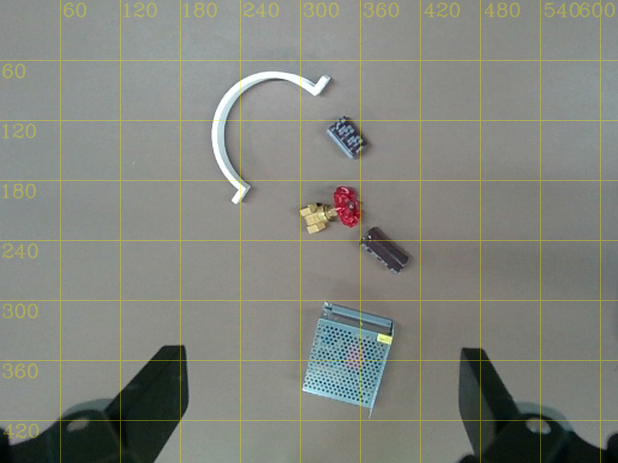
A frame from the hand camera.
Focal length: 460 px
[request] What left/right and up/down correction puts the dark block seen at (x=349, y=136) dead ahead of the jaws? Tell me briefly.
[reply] The move is 0.6 centimeters right and 10.2 centimeters up.
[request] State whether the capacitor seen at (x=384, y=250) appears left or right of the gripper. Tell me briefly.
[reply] right
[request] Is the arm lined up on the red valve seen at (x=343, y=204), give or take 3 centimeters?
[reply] yes
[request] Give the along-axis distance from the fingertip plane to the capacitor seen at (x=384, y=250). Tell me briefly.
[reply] Something like 42.4 centimeters.
